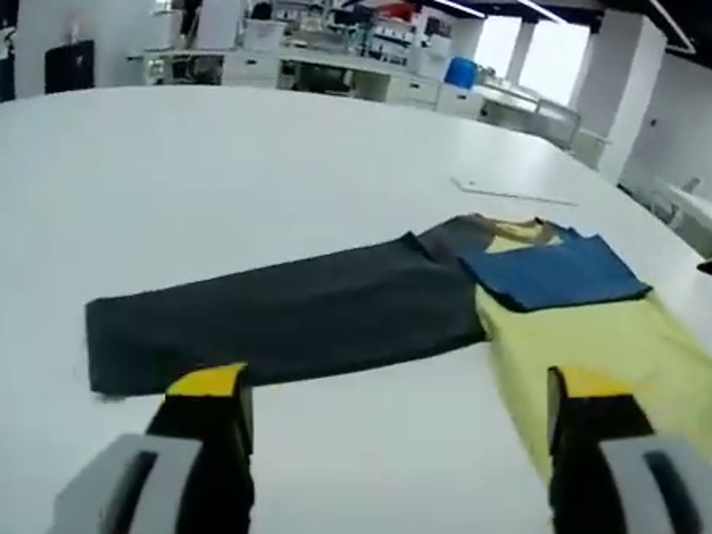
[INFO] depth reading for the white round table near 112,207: 0.318 metres.
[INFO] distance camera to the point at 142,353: 0.195 metres.
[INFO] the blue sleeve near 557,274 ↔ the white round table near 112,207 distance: 0.541 metres.
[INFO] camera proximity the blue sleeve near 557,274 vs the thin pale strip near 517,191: The blue sleeve.
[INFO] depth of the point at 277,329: 0.243 metres.
